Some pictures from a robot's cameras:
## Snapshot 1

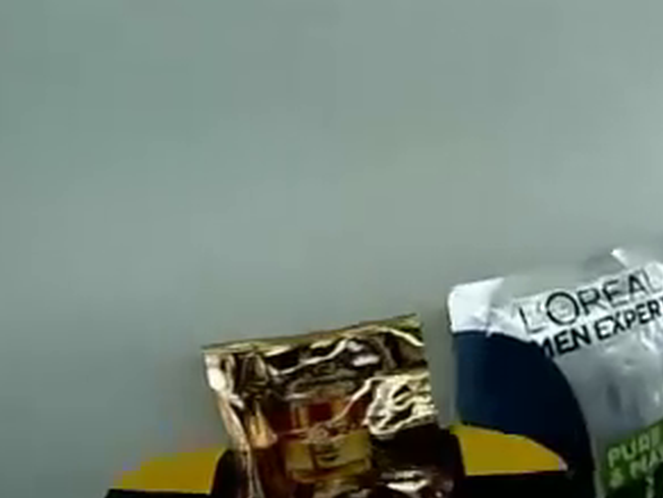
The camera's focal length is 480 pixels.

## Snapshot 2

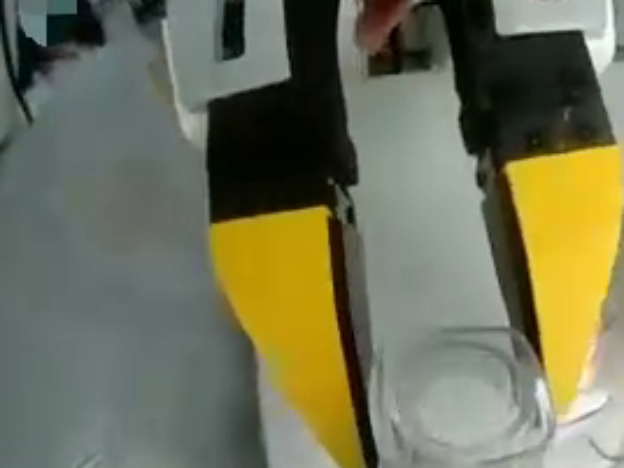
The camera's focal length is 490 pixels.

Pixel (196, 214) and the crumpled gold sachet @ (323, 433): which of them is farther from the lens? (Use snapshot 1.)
pixel (196, 214)
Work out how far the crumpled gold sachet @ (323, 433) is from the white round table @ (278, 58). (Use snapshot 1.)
0.136 metres
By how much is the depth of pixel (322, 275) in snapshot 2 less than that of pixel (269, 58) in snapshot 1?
0.099 metres
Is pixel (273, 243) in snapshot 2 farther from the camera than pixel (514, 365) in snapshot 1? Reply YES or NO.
NO
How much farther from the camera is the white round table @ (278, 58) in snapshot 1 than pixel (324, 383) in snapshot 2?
0.098 metres
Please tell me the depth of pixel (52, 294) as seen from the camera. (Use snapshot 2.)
0.402 metres
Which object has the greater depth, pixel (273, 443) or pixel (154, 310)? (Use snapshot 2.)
pixel (154, 310)
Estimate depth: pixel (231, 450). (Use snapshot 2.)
0.252 metres
